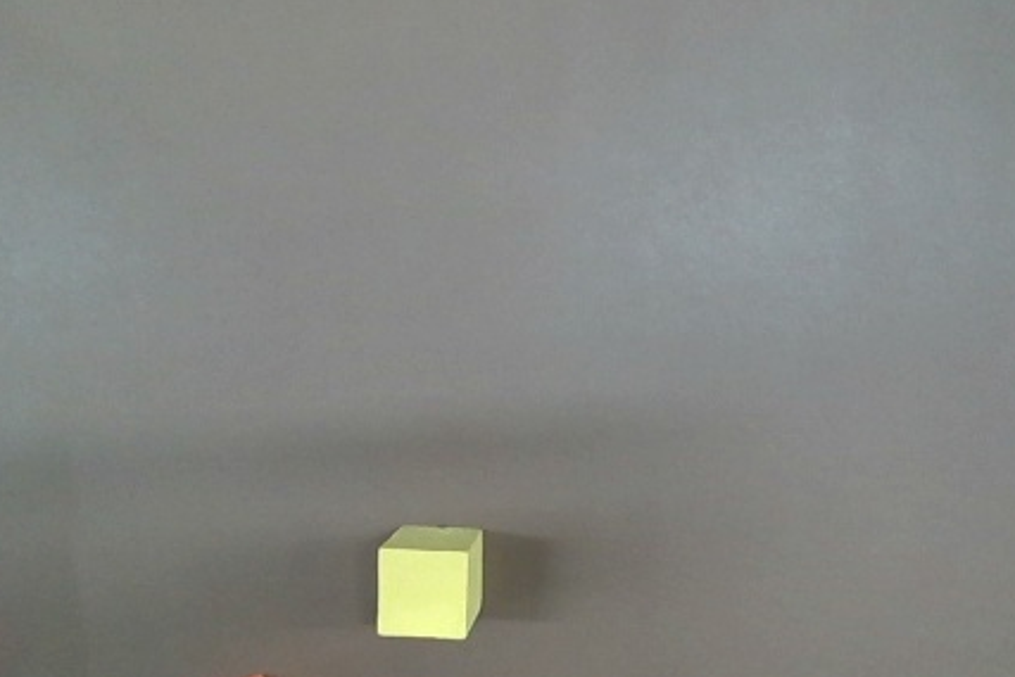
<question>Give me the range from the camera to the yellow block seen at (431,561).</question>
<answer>about 596 mm</answer>
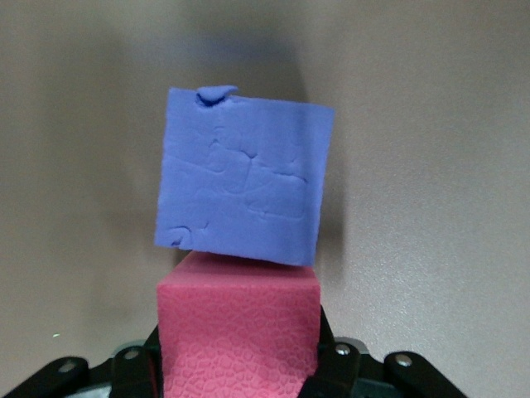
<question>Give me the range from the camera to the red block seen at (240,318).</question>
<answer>about 115 mm</answer>
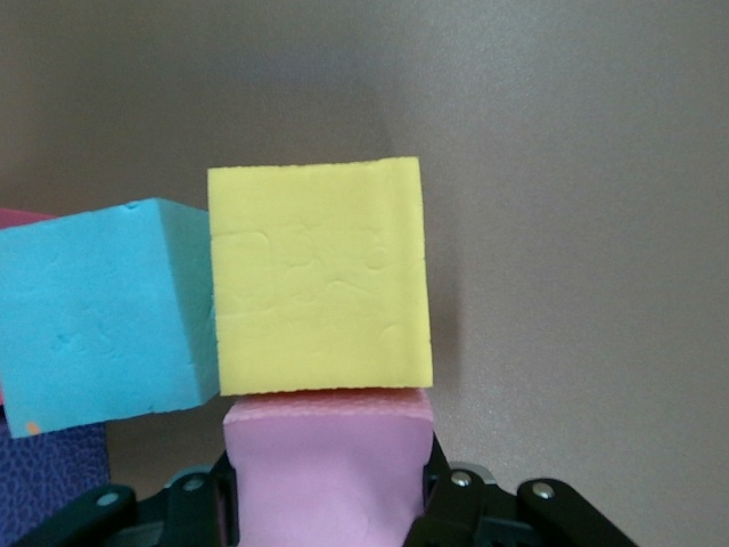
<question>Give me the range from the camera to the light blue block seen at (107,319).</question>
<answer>about 125 mm</answer>
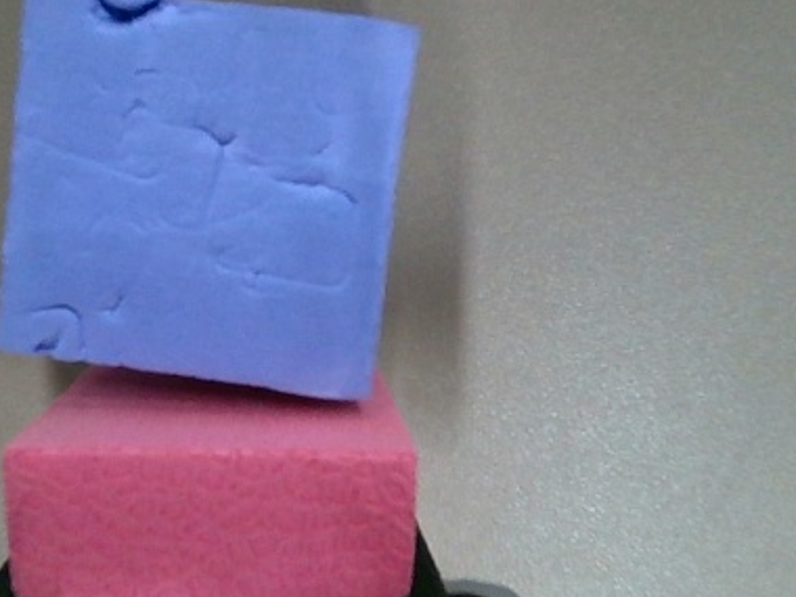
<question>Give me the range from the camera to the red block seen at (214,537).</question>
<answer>about 112 mm</answer>
